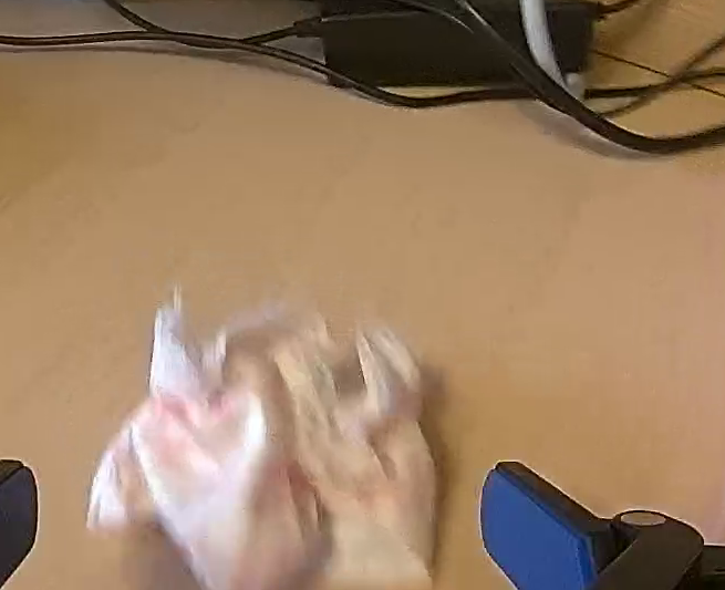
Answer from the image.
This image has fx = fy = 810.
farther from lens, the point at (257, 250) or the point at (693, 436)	the point at (257, 250)
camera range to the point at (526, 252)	0.27 m
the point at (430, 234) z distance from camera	0.27 m
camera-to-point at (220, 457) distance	0.18 m
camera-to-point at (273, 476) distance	0.18 m
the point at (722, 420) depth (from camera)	0.22 m
